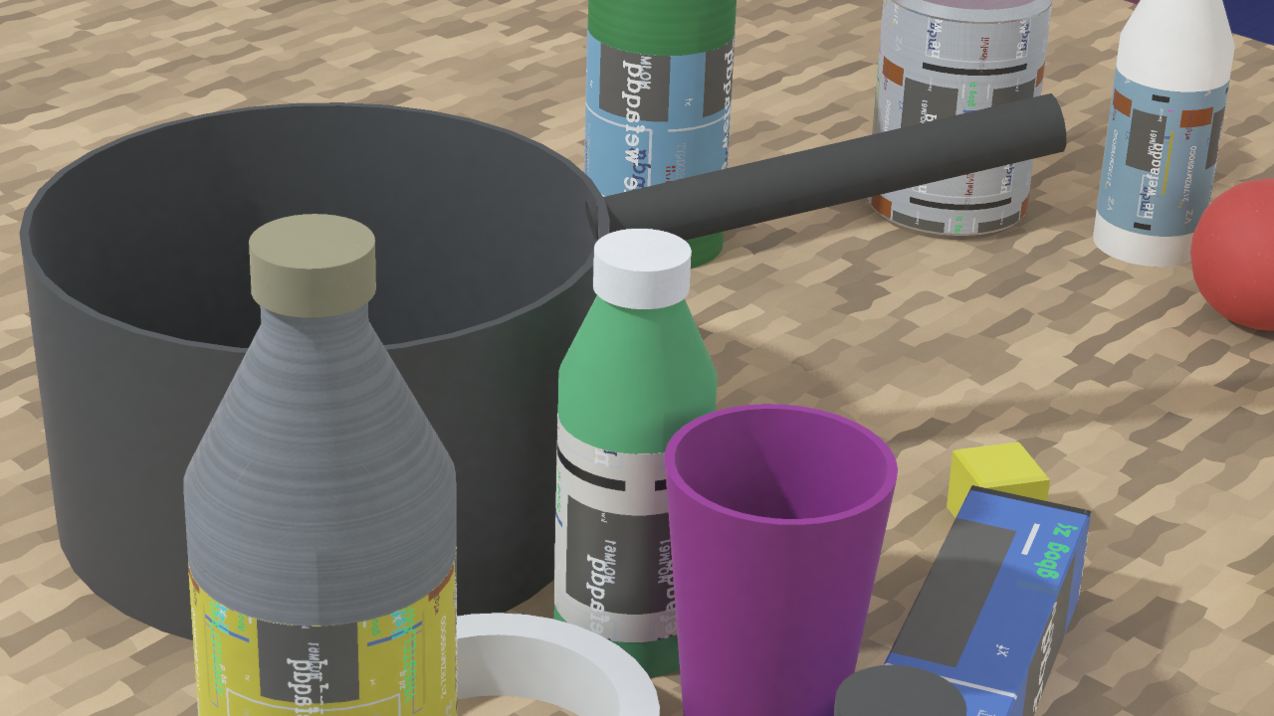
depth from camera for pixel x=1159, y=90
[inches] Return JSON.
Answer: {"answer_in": 41.2}
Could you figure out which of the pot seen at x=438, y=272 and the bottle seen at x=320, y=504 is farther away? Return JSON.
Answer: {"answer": "pot"}
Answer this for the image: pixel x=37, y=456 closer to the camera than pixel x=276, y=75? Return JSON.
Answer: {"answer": true}
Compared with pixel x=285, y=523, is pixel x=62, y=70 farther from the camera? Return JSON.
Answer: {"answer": true}
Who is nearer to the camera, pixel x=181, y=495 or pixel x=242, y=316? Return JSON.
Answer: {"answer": "pixel x=181, y=495"}
